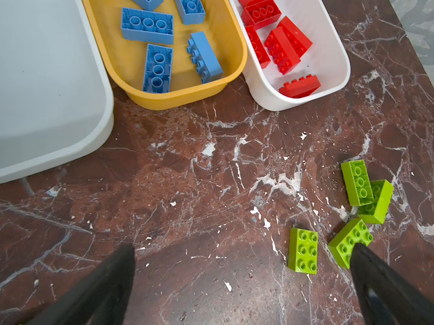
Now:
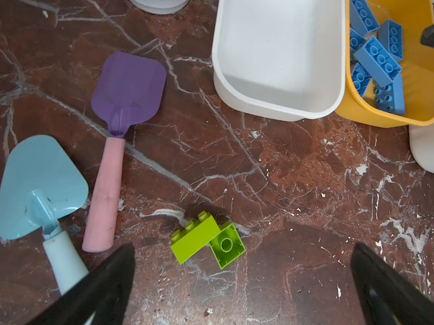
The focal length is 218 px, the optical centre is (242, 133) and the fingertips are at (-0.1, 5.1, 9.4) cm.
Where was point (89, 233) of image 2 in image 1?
out of view
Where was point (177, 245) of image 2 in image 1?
out of view
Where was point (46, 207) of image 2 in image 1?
out of view
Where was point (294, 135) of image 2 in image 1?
[110, 162]
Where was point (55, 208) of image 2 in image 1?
out of view
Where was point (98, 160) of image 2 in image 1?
out of view
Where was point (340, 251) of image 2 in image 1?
[215, 246]
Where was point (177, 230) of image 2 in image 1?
out of view
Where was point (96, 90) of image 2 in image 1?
out of view
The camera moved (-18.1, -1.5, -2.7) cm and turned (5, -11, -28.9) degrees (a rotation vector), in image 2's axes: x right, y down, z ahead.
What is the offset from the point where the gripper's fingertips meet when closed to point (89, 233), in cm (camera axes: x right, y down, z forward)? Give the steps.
Same point in image 1: out of view, so can't triangulate
Estimated depth ≈ 20.0 cm
Right of the camera ≈ -14.1 cm
Down from the camera ≈ 8.7 cm
Offset = (right, down, depth) - fingertips = (-14.1, 8.7, 20.0) - (-0.1, 5.1, 9.4) = (-14.0, 3.6, 10.6) cm
Is that point where the fingertips would close? no
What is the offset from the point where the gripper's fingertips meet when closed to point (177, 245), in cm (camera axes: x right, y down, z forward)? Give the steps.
Same point in image 1: out of view, so can't triangulate
Estimated depth ≈ 21.3 cm
Right of the camera ≈ -6.4 cm
Down from the camera ≈ 10.3 cm
Offset = (right, down, depth) - fingertips = (-6.4, 10.3, 21.3) - (-0.1, 5.1, 9.4) = (-6.3, 5.2, 11.9) cm
Is that point where the fingertips would close? no
